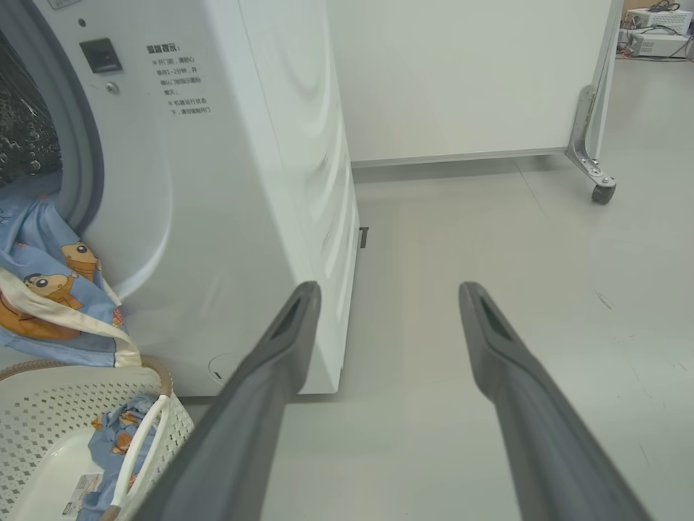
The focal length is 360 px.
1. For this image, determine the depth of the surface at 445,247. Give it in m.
Around 0.772 m.
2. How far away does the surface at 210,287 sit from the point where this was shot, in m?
Around 0.376 m.
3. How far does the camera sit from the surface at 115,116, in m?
Around 0.284 m.
